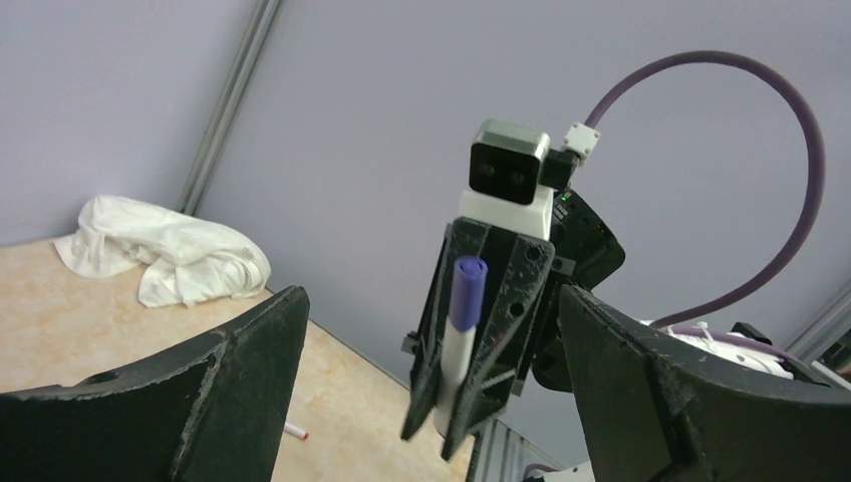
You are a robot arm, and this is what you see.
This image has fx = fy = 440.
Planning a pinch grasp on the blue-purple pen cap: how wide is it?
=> 0.5 in.
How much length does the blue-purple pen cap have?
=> 1.3 in.
